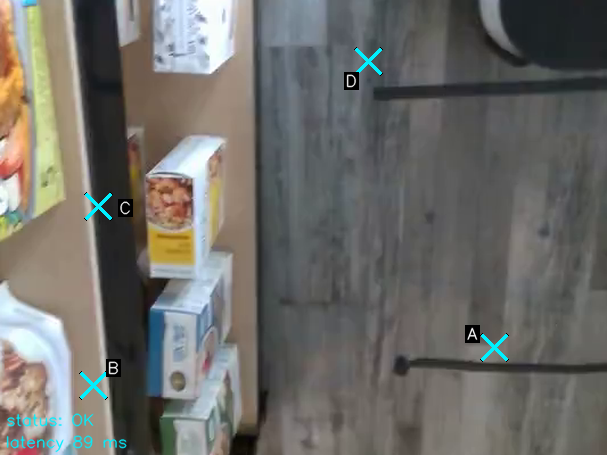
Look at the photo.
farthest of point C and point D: point D
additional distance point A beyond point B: 806 millimetres
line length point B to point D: 747 millimetres
